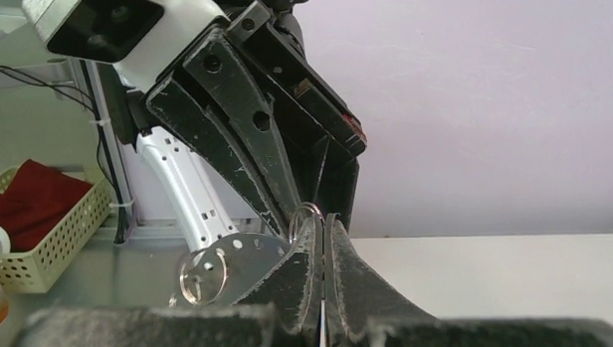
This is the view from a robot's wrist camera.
1. Would you say the surface at (53, 122) is behind the surface at (314, 223), depth-wise, from the camera's view? Answer in JSON.
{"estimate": true}
2. If I'm looking through this camera, how far away is the surface at (245, 164) (cm)? Answer in JSON.
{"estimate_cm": 19.7}
3. Can you tell how far the surface at (499, 9) is from the camera (cm)? Answer in JSON.
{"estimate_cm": 65.9}
4. Which one is less deep in the scene, the surface at (381, 175) or the surface at (190, 200)? Answer in JSON.
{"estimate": "surface at (190, 200)"}
5. depth from camera for the surface at (580, 242)
I need it in cm. Answer in JSON.
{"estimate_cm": 75.7}
6. Please give distance of the surface at (53, 122) from the surface at (245, 164). I need it in cm. Answer in JSON.
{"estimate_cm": 77.1}
